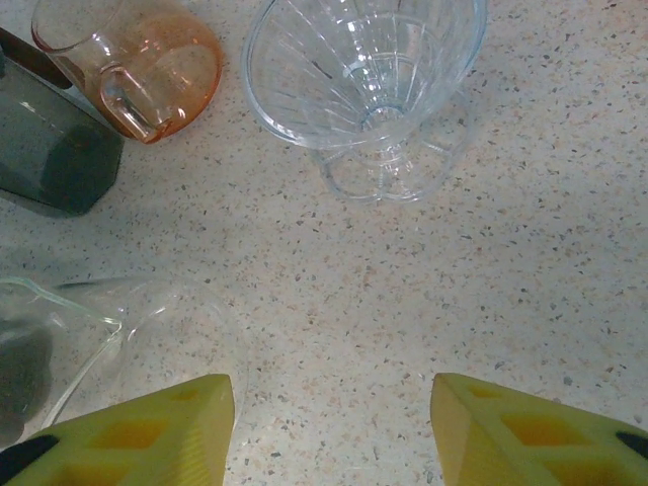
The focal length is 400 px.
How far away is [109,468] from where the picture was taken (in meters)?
0.06

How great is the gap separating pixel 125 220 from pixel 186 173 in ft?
0.20

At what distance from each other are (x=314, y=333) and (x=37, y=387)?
210 mm

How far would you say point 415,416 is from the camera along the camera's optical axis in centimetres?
19.3

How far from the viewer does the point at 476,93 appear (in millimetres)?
229

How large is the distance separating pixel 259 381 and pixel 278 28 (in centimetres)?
18.5

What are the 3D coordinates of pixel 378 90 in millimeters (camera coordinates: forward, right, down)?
(226, 30, -89)

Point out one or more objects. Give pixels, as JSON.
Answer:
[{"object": "clear glass dripper", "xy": [365, 71]}]

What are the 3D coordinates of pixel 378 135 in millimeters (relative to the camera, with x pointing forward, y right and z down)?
(150, 20, -42)

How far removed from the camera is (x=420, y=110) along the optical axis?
0.15 metres

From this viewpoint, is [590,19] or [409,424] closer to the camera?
[409,424]

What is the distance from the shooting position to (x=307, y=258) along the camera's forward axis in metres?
0.24

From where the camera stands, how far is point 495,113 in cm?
22.2

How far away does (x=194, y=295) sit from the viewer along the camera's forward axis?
10.03 inches

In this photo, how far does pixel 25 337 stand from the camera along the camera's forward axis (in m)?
0.29

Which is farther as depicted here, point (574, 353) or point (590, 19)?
point (590, 19)

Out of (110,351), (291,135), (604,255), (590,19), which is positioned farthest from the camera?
(110,351)

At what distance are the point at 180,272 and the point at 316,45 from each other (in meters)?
0.16
